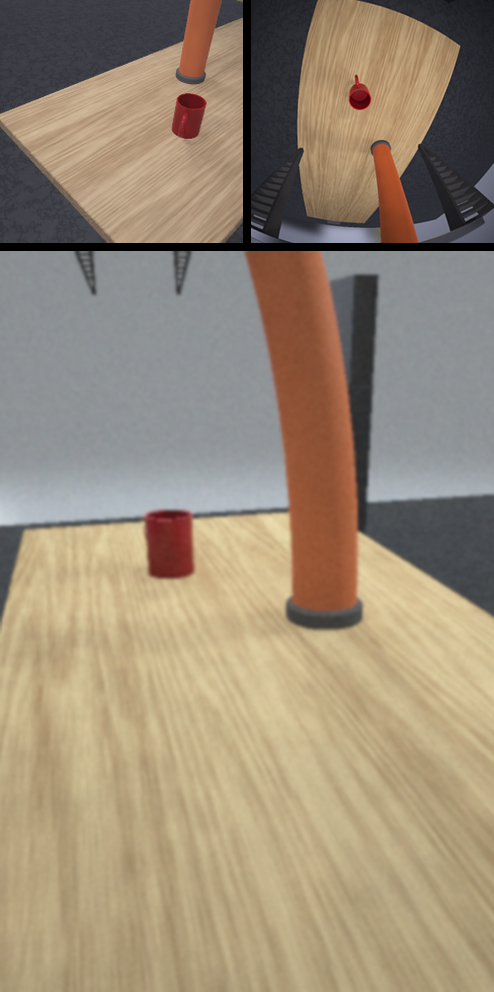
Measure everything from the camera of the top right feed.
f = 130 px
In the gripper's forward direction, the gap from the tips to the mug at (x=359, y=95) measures 0.35 metres.
